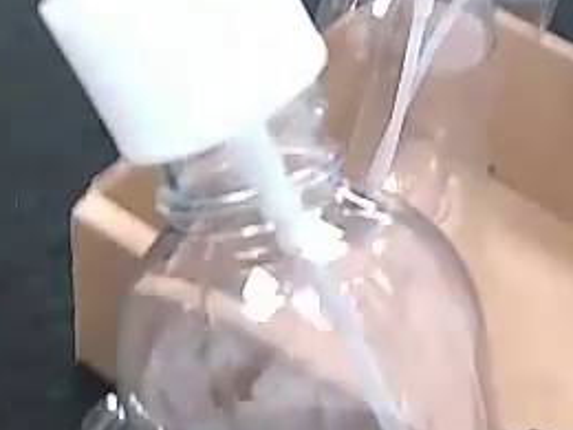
What depth would a depth sensor at the camera report for the spot at pixel (51, 109) in mm?
=> 300
Is the spot at pixel (67, 179) at a shallower depth than the spot at pixel (344, 378)? Return a boolean.
=> False
Could you estimate how much farther the spot at pixel (38, 7) is from the camera than the spot at pixel (267, 146) in mm?
=> 228
In this photo, does the spot at pixel (67, 111) lie less than 100 mm from the point the shot was taken from? Return a boolean.
=> False
Estimate depth: the spot at pixel (49, 261). Answer in mm.
=> 261
